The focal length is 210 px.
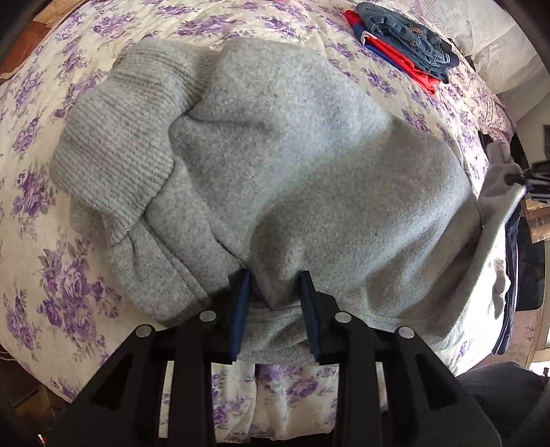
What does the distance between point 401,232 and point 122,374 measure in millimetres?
160

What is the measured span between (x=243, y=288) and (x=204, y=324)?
3.0 centimetres

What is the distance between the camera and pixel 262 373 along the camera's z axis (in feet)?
0.362

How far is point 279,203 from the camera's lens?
0.382 feet

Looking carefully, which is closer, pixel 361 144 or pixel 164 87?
pixel 164 87

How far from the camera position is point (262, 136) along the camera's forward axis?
0.309 ft

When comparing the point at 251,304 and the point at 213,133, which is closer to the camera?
the point at 213,133

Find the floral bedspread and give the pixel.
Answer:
[31, 219]

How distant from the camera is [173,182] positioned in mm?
83

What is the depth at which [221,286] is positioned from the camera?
0.099 m

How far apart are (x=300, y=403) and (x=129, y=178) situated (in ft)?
0.571

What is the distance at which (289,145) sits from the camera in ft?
0.335

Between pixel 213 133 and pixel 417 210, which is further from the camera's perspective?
pixel 417 210

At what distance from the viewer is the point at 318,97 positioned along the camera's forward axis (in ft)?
0.322

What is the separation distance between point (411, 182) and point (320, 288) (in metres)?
0.092

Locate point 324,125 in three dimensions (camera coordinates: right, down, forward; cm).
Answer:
(2.9, -5.7, 10.8)

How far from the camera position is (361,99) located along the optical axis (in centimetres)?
11.6

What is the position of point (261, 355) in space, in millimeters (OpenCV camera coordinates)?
(-7, 77, 108)
